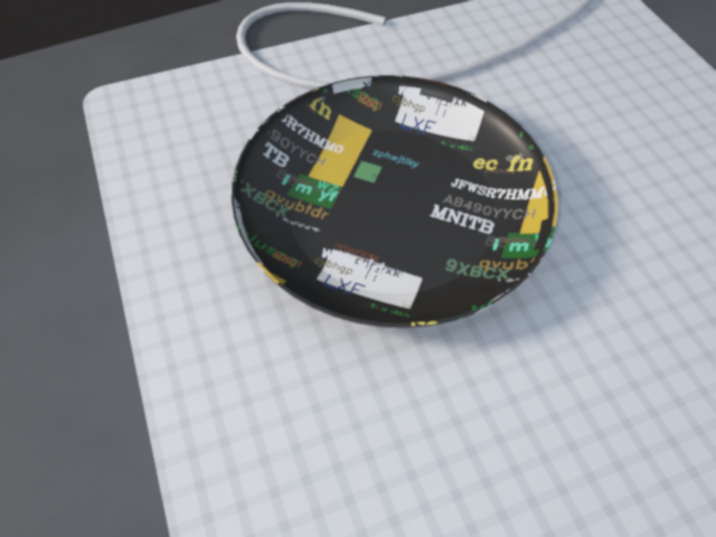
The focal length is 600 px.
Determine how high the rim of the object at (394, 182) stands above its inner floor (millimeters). 17
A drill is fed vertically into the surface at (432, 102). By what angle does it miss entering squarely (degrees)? 35
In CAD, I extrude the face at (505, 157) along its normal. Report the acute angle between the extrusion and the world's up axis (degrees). 28
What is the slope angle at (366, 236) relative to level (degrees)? 0
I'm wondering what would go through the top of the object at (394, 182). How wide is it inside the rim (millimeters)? 155
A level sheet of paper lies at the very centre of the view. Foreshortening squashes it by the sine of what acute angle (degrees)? 57
